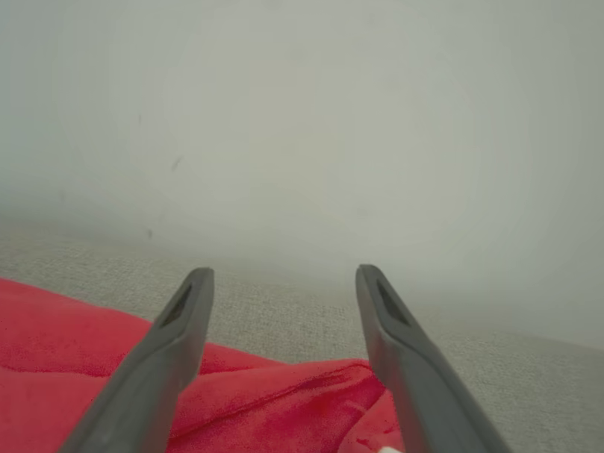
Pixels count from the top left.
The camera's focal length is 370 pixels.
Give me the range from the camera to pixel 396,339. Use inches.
Around 3.2 in.

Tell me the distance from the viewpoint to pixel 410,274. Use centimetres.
I'd say 38.3 cm.

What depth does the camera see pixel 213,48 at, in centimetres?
29.2 cm from the camera.

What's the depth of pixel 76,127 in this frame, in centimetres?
Estimated at 33.1 cm.

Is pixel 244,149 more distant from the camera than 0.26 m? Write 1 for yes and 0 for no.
1

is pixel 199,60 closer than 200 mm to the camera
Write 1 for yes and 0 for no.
0

